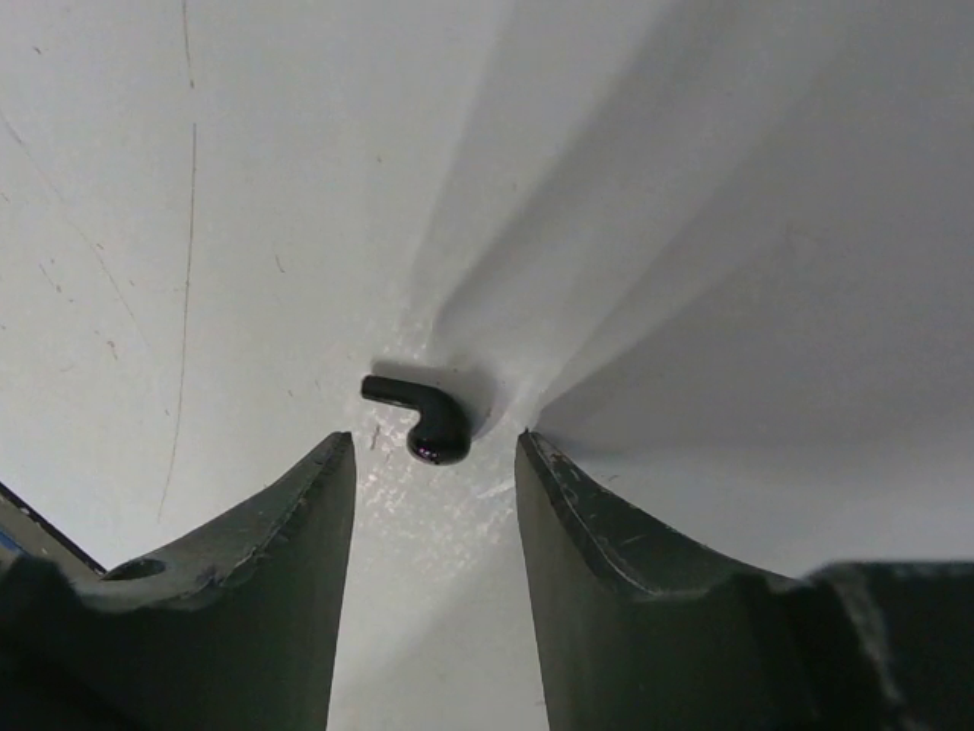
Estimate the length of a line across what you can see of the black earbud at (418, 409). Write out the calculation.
Actual size ≈ 2.5 cm
Edge pixels: (393, 379), (461, 459)
Size in the image = √((461 - 393)² + (459 - 379)²) = 105 px
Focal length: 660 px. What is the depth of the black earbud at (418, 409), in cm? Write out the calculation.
Depth = focal length × actual size / size in the image = 660 × 2.5 / 105 = 15.7 cm
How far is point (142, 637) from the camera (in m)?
0.05
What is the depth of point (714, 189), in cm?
10.3
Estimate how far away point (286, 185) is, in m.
0.14
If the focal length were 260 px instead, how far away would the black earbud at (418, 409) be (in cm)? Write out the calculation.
Depth = focal length × actual size / size in the image = 260 × 2.5 / 105 = 6.2 cm
